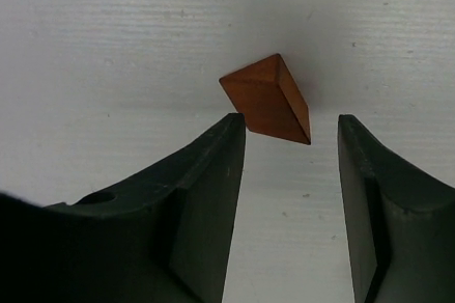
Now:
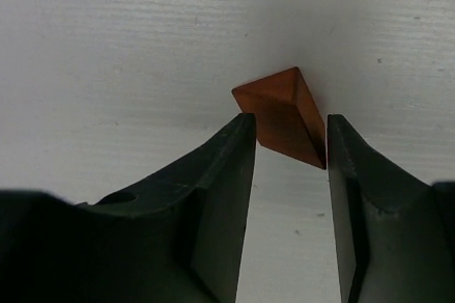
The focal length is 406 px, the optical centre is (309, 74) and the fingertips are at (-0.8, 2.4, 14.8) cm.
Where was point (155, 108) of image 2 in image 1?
[146, 98]
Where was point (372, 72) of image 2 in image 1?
[348, 55]
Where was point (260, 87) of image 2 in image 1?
[245, 74]
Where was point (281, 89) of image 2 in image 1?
[264, 74]
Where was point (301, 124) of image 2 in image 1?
[285, 104]
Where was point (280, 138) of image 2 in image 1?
[265, 120]
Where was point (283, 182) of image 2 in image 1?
[269, 164]
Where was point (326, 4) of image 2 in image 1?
out of view
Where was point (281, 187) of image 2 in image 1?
[267, 170]
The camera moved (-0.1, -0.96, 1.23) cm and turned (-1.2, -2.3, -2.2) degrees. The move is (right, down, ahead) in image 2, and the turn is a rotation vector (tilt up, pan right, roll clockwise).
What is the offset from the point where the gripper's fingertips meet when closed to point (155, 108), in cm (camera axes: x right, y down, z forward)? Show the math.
In image 1: (146, 98)
Lens distortion: small
Without the rotation = (146, 98) rotated by (1.2, 2.3, 2.2) degrees = (164, 83)
Parallax in y = 83 − 108 = -25 px
Pixels from centre = 83 − 74 = 9 px
Depth = (focal length × move down − pixels from centre × move ahead) ÷ parallax = (406 × (-0.96) − 9 × 1.23) ÷ (-25) = (-389.76 − 11.07) ÷ (-25) = -400.83 ÷ (-25) = 16.0 cm
Right of the camera = (x − centre x) × depth ÷ focal length = (155 − 309) × 16.0 ÷ 406 = -6.1 cm
Down from the camera = (y − centre y) × depth ÷ focal length = (108 − 74) × 16.0 ÷ 406 = 1.3 cm
Offset = (right, down, depth) − fingertips = (-6.1, 1.3, 16.0) − (-0.8, 2.4, 14.8) = (-5.3, -1.1, 1.2) cm
Between the fingers? no
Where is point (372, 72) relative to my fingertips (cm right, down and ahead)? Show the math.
In image 1: (348, 55)
Lens distortion: small
Without the rotation = (348, 55) rotated by (1.2, 2.3, 2.2) degrees = (365, 48)
Parallax in y = 48 − 72 = -24 px
Pixels from centre = 48 − 74 = -26 px
Depth = (focal length × move down − pixels from centre × move ahead) ÷ parallax = (406 × (-0.96) − (-26) × 1.23) ÷ (-24) = (-389.76 − (-31.98)) ÷ (-24) = -357.78 ÷ (-24) = 14.9 cm
Right of the camera = (x − centre x) × depth ÷ focal length = (372 − 309) × 14.9 ÷ 406 = 2.3 cm
Down from the camera = (y − centre y) × depth ÷ focal length = (72 − 74) × 14.9 ÷ 406 = -0.1 cm
Offset = (right, down, depth) − fingertips = (2.3, -0.1, 14.9) − (-0.8, 2.4, 14.8) = (3.1, -2.5, 0.1) cm
Between the fingers? no
